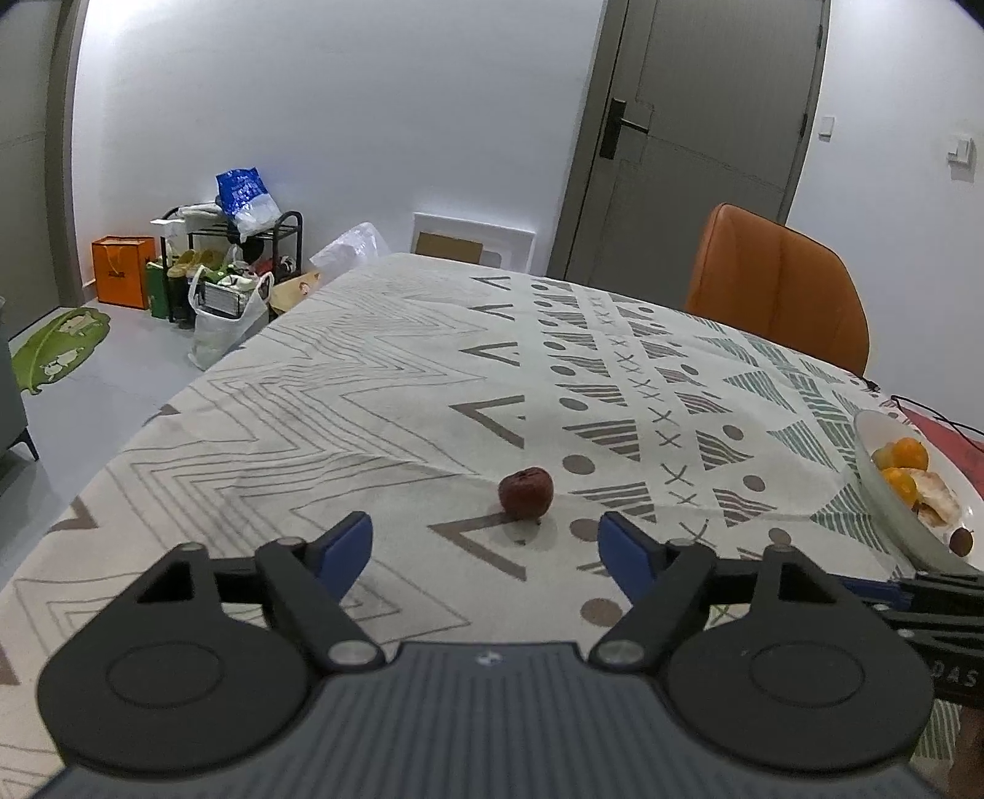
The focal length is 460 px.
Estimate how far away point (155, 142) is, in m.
1.410
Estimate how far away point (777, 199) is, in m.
1.400
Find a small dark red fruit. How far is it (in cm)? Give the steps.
Position in the image: (524, 492)
Endpoints: (501, 505), (553, 485)
Size in the image = sqrt((553 - 501)^2 + (505 - 485)^2) = 56 px
Actual size ≈ 2.5 cm
Depth = focal length * actual size / size in the image = 460 * 2.5 / 56 = 20.5 cm
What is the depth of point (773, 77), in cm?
113.1
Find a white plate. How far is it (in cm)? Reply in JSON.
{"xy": [876, 428], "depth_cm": 30.6}
